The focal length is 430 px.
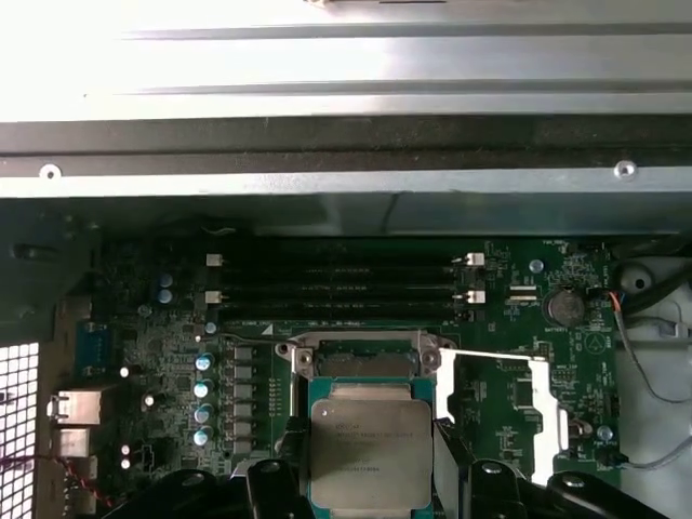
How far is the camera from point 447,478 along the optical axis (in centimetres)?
12.3

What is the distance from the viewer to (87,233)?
0.659 feet

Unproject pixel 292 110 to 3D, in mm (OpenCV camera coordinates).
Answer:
(-35, -99, 275)

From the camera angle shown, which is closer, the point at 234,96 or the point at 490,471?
the point at 490,471

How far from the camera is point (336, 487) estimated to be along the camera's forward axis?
0.144 metres

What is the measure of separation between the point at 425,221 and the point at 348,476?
0.120m

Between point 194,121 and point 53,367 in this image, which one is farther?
point 53,367

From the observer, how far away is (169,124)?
101mm

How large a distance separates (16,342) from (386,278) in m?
0.185

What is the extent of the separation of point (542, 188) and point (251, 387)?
0.624ft

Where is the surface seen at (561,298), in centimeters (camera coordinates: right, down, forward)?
(12.1, 1.9, 23.9)

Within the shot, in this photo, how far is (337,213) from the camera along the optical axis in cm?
19.3

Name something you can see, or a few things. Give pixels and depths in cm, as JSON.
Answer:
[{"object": "cpu", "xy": [372, 441], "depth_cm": 14.4}, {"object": "case wall", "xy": [346, 184], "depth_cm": 10.1}]

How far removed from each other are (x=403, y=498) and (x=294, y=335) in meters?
0.119

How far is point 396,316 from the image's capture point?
0.244 metres

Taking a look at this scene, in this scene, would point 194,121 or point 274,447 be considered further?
point 274,447

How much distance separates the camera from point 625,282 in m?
0.259

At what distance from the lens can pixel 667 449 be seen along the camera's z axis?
0.826ft
